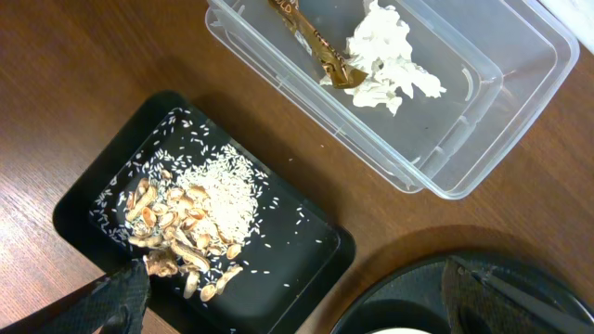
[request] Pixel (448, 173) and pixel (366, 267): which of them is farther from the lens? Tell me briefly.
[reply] Pixel (366, 267), by depth.
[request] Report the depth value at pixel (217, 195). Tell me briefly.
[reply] 343 millimetres or so.
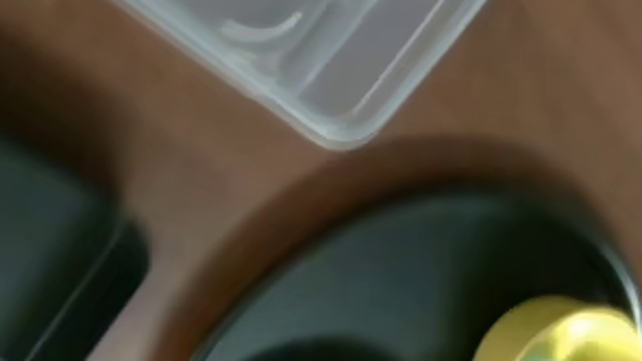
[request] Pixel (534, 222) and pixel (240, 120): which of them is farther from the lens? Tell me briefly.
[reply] Pixel (534, 222), by depth.
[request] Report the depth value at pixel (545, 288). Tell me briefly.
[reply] 469 millimetres or so.
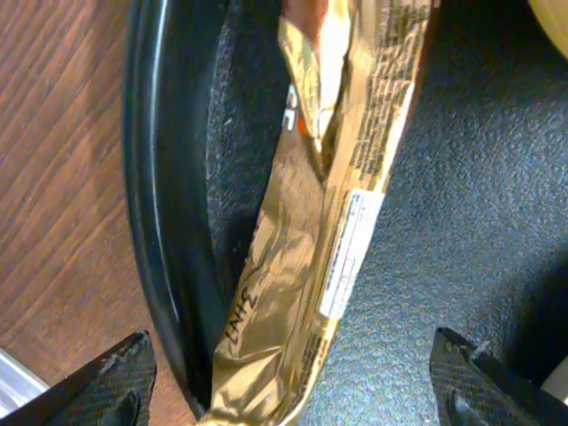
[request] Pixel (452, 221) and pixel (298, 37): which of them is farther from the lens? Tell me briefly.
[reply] Pixel (452, 221), by depth.
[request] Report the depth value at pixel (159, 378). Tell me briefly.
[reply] 158 millimetres or so.
